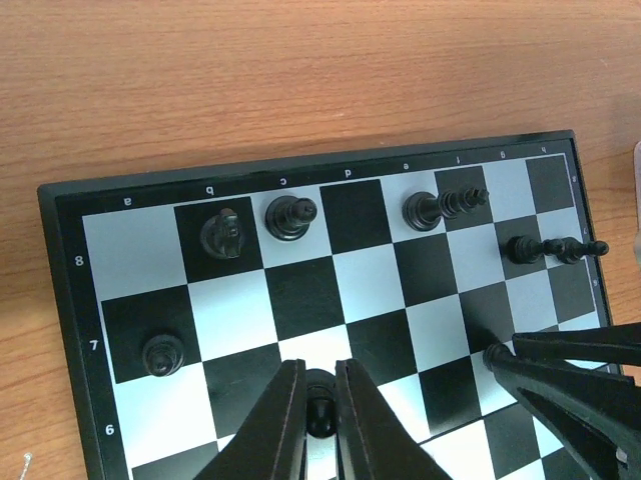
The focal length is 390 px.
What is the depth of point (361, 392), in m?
0.07
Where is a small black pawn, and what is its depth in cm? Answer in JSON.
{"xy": [163, 350], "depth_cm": 14.7}
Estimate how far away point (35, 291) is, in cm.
15.3
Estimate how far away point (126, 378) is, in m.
0.15
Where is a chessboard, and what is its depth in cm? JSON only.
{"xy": [377, 290], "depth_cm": 18.3}
